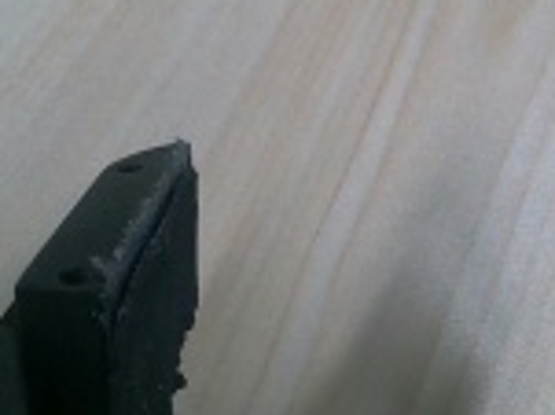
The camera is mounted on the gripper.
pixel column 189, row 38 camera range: 13.8 centimeters
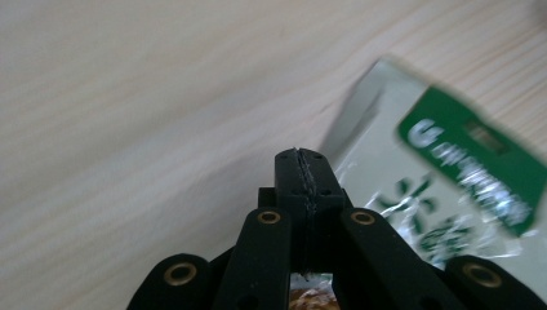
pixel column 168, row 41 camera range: 15.8 centimeters
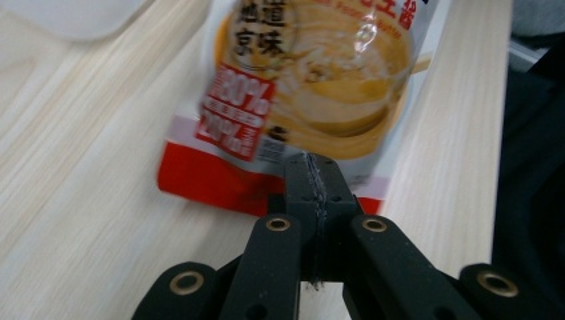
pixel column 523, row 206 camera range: 20.9 centimeters
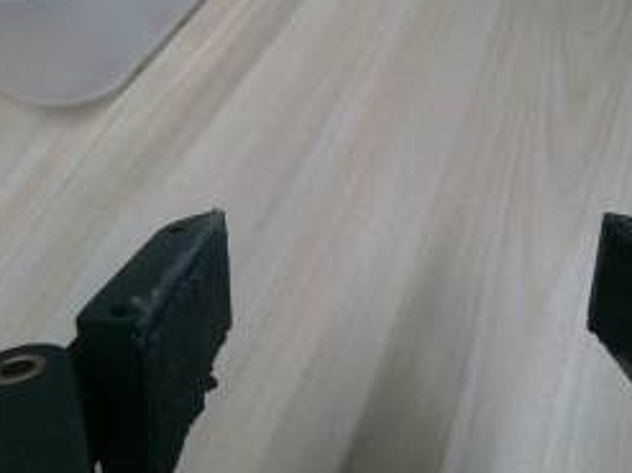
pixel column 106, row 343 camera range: 6.8 centimeters
